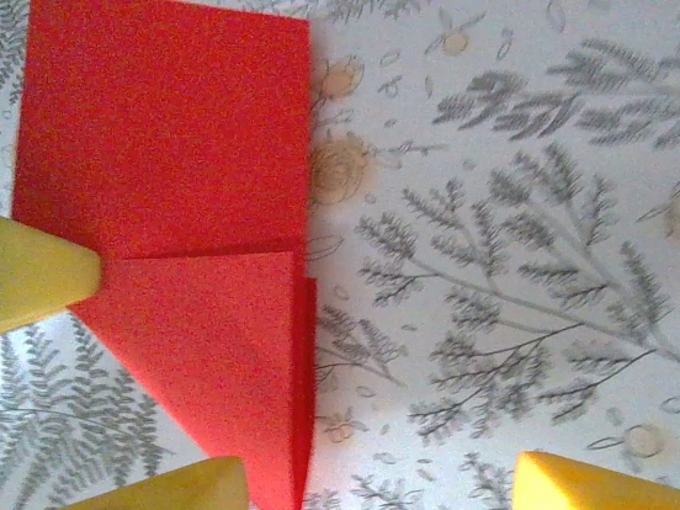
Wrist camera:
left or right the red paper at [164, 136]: left
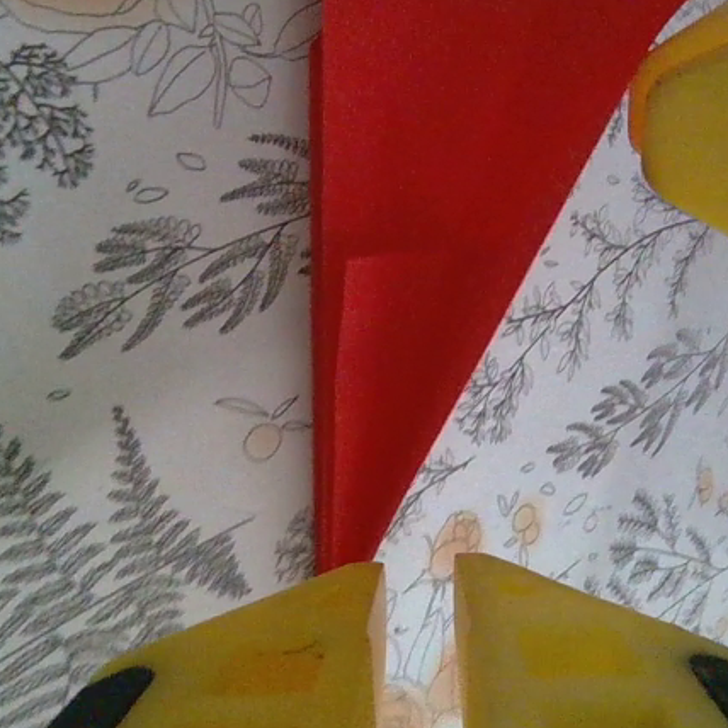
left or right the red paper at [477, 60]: right
